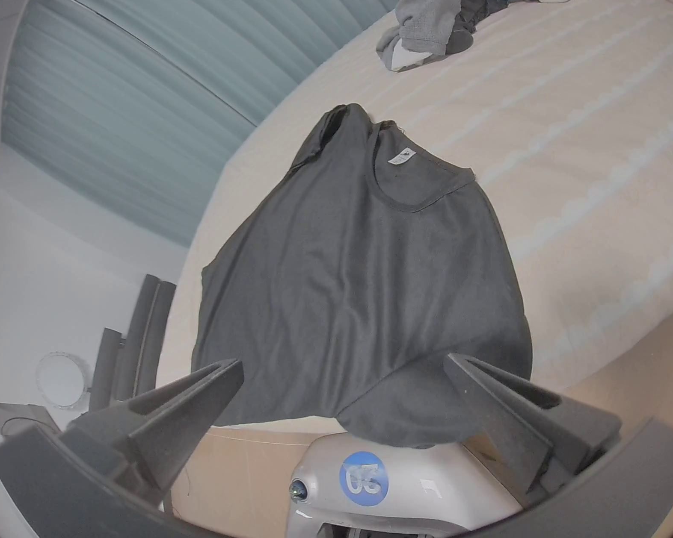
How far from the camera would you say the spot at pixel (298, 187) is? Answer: About 39.2 centimeters.
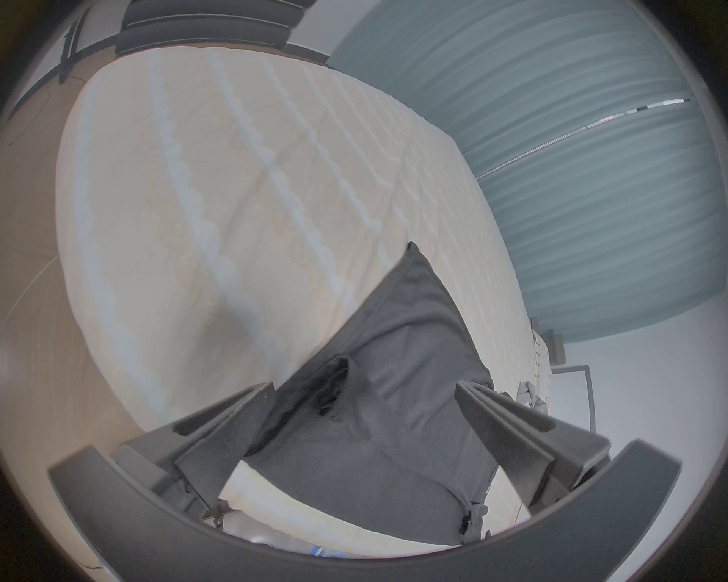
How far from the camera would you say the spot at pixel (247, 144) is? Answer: About 13.7 centimeters.
